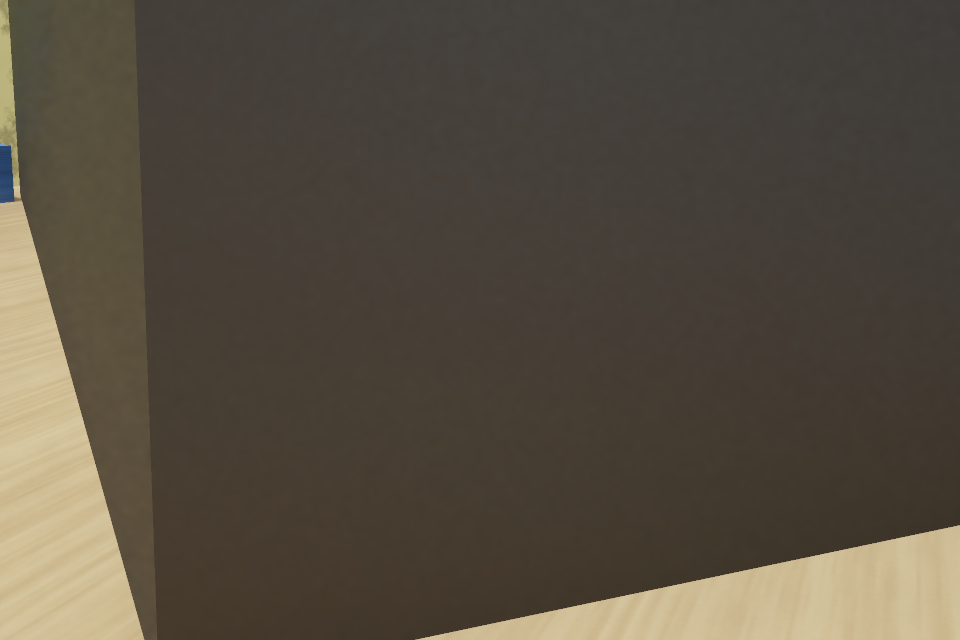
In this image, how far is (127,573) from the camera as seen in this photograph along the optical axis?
0.135m

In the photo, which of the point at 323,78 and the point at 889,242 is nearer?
the point at 323,78

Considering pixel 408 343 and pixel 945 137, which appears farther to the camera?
pixel 945 137

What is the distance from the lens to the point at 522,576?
129 millimetres

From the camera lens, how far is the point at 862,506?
0.153 meters

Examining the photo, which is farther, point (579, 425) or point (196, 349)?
point (579, 425)

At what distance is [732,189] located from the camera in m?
0.128

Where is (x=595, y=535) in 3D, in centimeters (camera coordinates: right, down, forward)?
(1.5, 2.8, 13.2)

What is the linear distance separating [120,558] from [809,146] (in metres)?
0.106

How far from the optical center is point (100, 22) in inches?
4.76

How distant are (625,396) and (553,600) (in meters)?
0.028

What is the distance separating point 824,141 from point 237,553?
88 mm

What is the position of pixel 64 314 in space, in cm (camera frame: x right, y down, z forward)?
(-8.9, -0.1, 22.2)

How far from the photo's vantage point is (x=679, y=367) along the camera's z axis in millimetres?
132

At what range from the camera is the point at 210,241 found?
10.3 centimetres

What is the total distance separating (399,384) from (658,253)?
0.036m

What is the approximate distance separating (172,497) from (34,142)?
22.5cm

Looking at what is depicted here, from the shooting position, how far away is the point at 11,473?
0.547ft

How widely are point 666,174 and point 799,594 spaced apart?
6.0 cm

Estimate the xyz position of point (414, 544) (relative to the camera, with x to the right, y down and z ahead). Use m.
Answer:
(-0.008, 0.026, 0.121)

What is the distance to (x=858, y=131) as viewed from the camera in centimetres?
13.5
